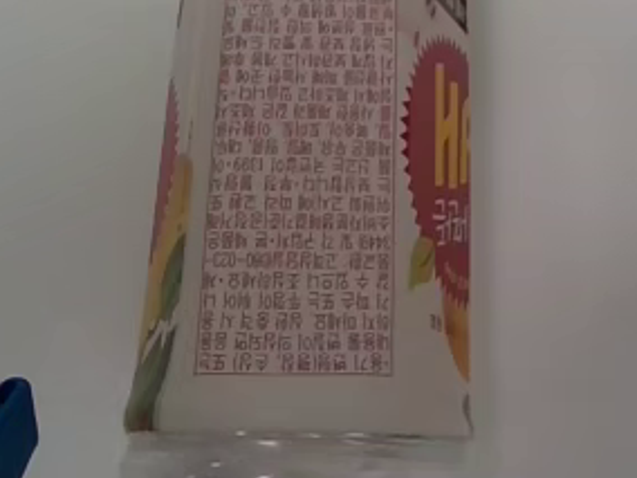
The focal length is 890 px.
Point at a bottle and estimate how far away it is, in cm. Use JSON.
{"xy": [297, 411], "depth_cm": 14.7}
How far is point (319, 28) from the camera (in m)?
0.173
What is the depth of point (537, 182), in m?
0.229
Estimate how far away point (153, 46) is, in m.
0.245
